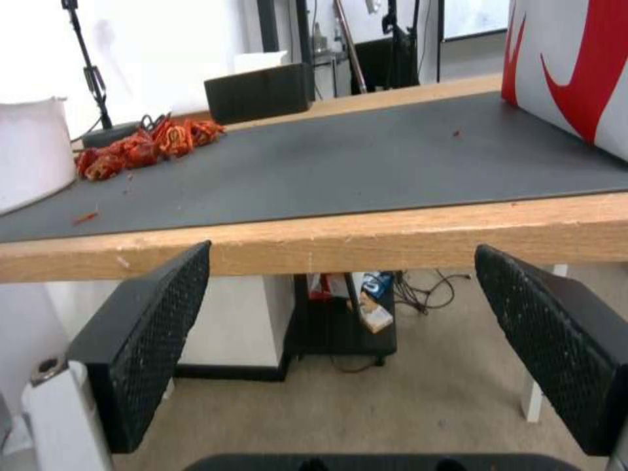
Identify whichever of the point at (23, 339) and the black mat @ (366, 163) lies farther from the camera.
The point at (23, 339).
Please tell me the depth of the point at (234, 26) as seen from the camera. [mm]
891 mm.
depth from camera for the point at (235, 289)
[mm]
1125 mm.
